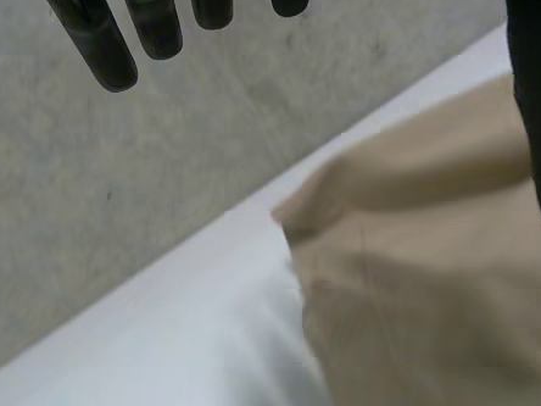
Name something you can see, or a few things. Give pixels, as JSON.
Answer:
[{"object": "cloth", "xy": [461, 339]}]

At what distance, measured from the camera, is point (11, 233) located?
569mm

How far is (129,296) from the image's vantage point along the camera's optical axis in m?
0.538

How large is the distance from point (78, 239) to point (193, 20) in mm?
303

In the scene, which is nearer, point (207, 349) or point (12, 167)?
point (207, 349)

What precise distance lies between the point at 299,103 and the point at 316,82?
1.52 inches

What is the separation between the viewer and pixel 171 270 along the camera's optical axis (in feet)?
1.775

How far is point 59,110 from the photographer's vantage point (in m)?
0.568

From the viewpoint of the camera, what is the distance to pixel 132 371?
0.364 metres

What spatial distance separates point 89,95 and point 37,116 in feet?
0.202

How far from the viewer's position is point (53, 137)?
1.870 ft

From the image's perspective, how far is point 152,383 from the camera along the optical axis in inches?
12.95

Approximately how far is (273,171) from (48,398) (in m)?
0.371

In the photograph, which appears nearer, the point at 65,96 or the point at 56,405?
the point at 56,405

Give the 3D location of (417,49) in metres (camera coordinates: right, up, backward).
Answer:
(0.221, 0.231, -0.699)

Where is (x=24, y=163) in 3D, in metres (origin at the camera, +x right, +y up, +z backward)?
(-0.280, 0.045, -0.564)

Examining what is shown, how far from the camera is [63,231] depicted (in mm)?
586
